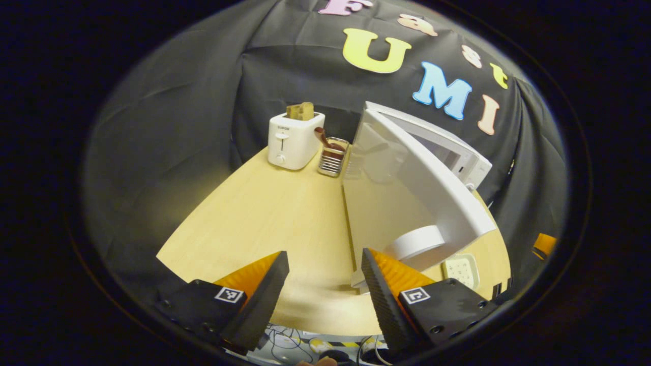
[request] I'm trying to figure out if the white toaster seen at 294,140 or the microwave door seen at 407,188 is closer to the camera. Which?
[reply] The microwave door, by the look of it.
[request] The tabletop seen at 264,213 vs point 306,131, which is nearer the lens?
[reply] That's the tabletop seen at 264,213.
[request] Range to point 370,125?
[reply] I'd say 32.9 cm.
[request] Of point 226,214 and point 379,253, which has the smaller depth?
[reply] Pretty sure it's point 379,253.
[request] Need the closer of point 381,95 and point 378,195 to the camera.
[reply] Point 378,195 is closest.
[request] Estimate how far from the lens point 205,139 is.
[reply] 58.3 cm, roughly.
